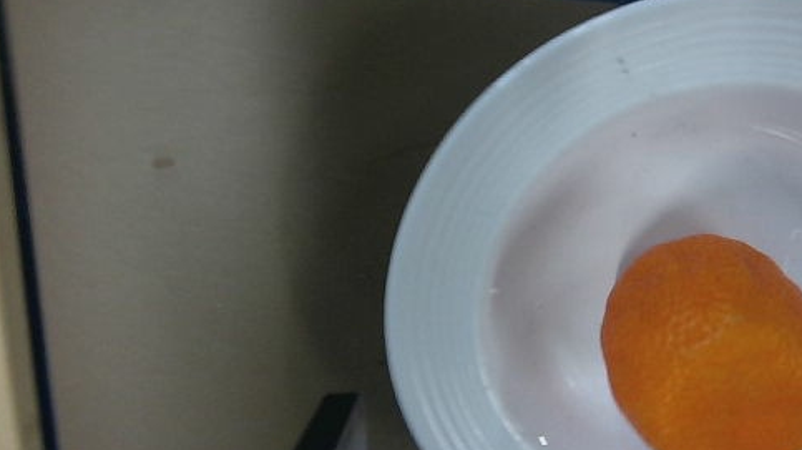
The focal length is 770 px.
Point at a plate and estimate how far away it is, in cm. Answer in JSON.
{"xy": [799, 123], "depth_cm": 24.6}
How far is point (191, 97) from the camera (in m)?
0.254
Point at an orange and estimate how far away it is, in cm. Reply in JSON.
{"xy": [721, 361], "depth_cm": 21.7}
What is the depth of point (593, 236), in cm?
27.0
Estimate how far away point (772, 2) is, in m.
0.222
